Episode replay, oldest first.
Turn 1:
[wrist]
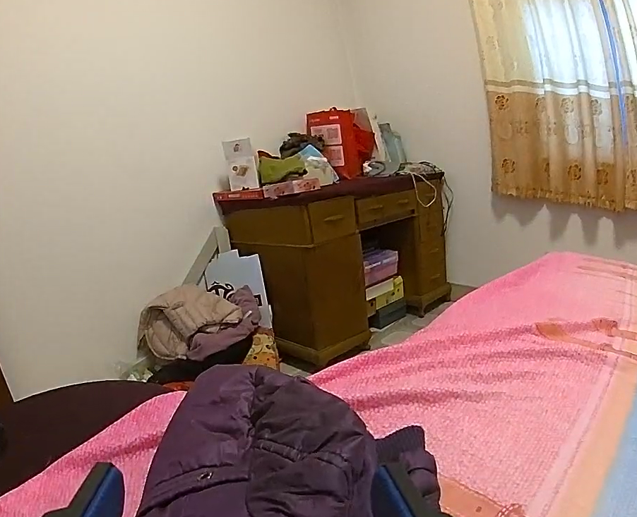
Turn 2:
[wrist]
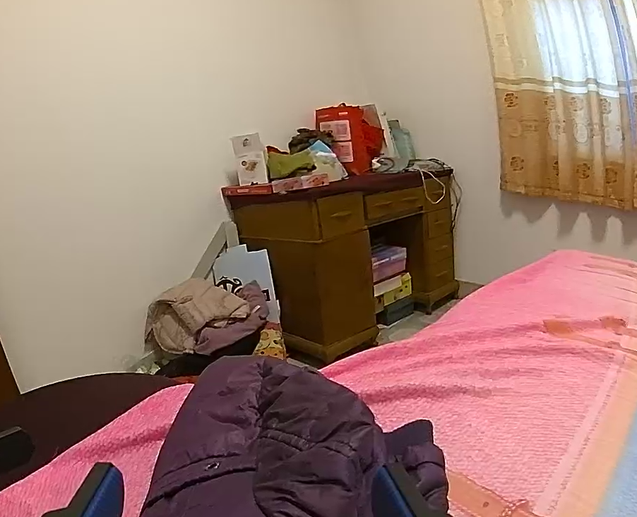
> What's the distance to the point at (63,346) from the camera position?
1.46 m.
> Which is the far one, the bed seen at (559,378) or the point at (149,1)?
The point at (149,1).
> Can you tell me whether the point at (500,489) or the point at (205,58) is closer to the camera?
The point at (500,489).
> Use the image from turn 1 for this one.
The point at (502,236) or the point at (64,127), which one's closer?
The point at (64,127).
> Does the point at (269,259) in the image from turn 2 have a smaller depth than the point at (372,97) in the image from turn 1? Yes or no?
Yes.
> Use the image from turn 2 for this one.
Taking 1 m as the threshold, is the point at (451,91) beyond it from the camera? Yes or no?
Yes.
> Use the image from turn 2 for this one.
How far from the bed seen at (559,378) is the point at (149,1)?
2.00 m.
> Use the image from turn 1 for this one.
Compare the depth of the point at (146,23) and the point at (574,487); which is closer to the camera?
The point at (574,487).
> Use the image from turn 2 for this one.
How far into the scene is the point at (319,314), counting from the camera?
1.70 m.
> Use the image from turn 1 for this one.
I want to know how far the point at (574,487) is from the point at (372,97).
2.50 m.
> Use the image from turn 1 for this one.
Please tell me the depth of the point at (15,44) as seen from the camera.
1.25 m.
